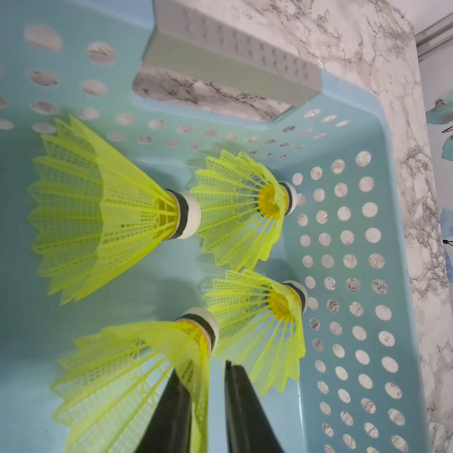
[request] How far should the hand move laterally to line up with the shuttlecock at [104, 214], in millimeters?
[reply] left 33
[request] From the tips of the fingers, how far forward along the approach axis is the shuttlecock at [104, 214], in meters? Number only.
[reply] 0.013
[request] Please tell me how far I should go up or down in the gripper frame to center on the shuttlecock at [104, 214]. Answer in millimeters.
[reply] up 55
